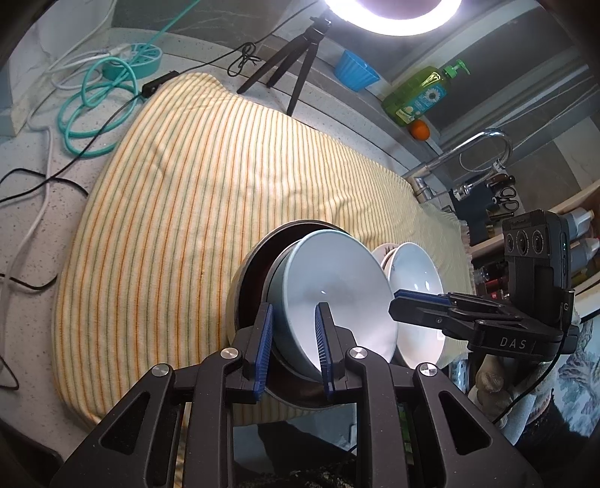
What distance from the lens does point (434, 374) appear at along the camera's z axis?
60mm

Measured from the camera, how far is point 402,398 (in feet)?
0.199

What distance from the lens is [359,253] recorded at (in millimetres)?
178

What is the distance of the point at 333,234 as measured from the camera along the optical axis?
0.159m

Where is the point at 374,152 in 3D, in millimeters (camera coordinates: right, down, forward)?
(201, -252, 538)

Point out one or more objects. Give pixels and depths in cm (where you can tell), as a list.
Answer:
- pale blue bowl [338, 289]: 17.1 cm
- speckled counter [45, 233]
- dark metal-rimmed bowl [251, 269]: 13.8 cm
- white bowl [413, 278]: 32.3 cm
- striped towel [209, 180]: 21.8 cm

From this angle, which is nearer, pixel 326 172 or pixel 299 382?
pixel 299 382

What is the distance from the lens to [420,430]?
0.151ft

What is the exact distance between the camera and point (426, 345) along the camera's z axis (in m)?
0.266

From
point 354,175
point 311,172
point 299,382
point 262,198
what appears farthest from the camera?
point 354,175

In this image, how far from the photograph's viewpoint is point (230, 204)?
226 millimetres

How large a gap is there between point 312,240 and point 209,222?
11.0 centimetres

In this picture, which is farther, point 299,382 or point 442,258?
point 442,258

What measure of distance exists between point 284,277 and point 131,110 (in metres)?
0.306

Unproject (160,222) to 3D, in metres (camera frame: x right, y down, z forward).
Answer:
(-0.120, -0.024, 0.178)

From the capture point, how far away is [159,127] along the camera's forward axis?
0.657ft

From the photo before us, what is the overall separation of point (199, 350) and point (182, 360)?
17 millimetres

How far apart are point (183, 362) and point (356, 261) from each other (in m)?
0.161
